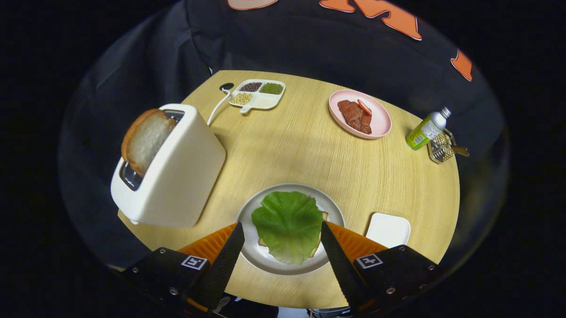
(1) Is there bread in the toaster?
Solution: Yes, a slice of bread is sticking out of the toaster.
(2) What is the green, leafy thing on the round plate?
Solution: It is a leaf of lettuce.
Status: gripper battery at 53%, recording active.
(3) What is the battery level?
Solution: The gripper battery is at 53%.
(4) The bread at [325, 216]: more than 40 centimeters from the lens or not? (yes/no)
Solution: No
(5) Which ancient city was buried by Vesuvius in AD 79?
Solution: Pompeii was buried by the eruption of Vesuvius in AD 79.
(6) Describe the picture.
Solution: A gripper's two jaws reach toward a plate of food on a wooden table, with an appliance, dishes and a spray can around it.
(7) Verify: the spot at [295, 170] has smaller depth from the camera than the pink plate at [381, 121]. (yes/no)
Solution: Yes
